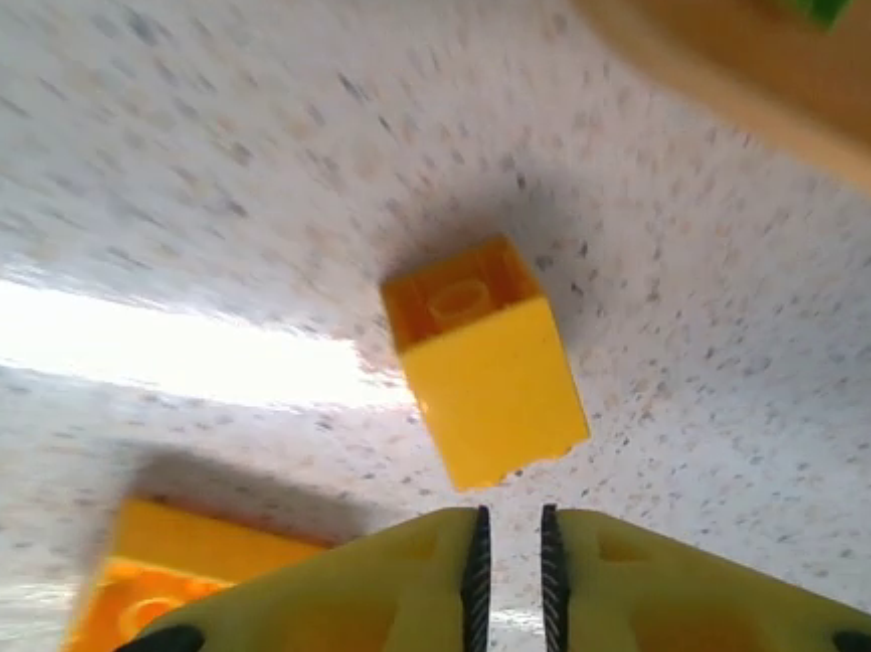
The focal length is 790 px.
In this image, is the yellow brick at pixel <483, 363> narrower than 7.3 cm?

Yes.

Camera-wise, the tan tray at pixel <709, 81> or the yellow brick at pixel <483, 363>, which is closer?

The tan tray.

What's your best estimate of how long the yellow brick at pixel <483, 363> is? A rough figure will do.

5 cm.

